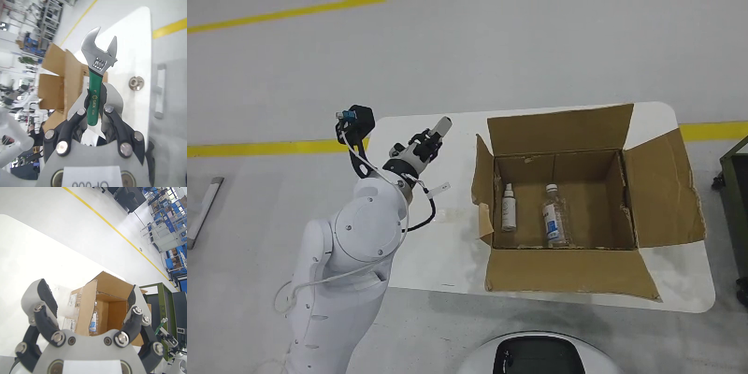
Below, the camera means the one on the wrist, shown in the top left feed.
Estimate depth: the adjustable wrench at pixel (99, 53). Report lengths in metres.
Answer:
0.097 meters
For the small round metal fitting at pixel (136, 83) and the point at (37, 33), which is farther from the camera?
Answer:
the point at (37, 33)
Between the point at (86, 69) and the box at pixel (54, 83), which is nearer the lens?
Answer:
the point at (86, 69)
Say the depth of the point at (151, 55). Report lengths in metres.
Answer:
0.275 meters
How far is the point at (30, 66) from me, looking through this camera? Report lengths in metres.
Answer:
5.438 meters
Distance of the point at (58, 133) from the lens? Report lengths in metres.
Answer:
0.074 meters
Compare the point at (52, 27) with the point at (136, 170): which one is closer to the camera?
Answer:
the point at (136, 170)
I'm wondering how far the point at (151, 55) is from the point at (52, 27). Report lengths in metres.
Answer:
5.693 meters
